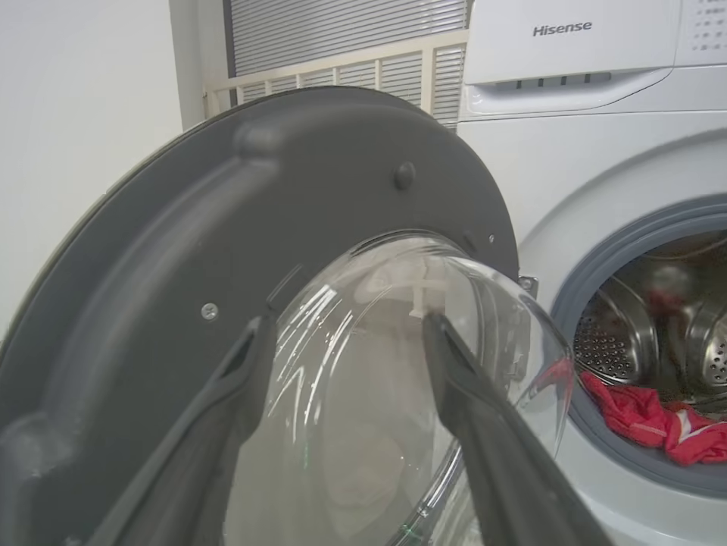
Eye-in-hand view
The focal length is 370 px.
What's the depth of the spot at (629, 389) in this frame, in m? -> 0.55
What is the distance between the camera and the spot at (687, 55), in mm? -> 341
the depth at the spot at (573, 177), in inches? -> 16
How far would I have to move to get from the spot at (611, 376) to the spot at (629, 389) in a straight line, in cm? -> 24
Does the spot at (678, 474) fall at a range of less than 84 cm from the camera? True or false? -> True
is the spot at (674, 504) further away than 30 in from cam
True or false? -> False
